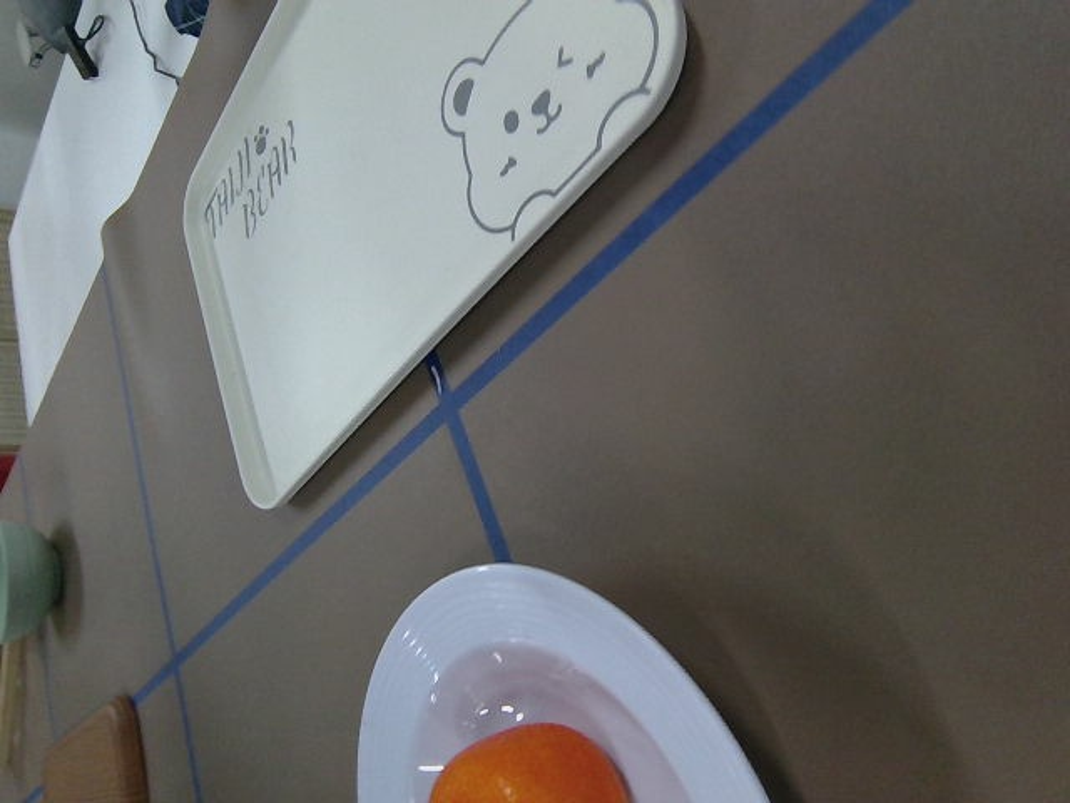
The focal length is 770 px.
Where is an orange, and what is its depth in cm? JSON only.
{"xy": [544, 762], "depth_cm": 26.8}
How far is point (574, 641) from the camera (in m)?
0.27
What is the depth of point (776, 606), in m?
0.25
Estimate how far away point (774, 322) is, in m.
0.25
